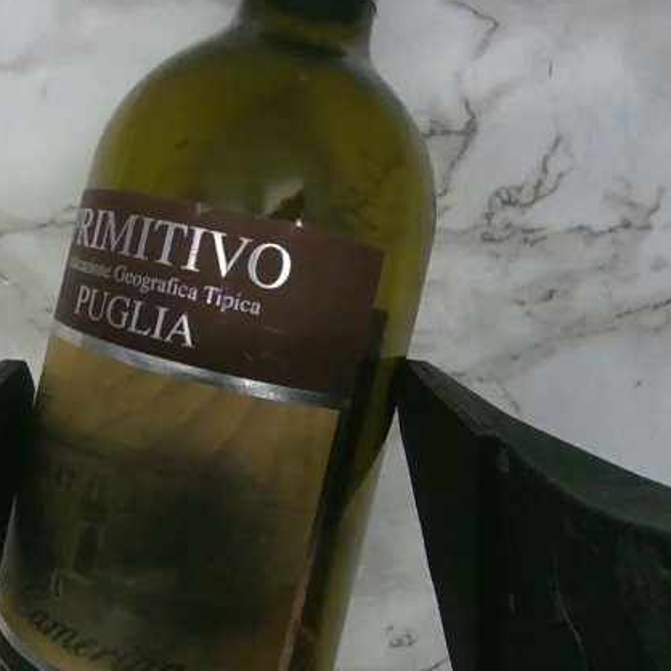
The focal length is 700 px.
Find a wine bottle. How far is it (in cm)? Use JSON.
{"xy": [251, 246], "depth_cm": 11.1}
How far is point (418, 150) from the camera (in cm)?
13.0
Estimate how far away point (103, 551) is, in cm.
11.1
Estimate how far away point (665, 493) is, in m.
0.08
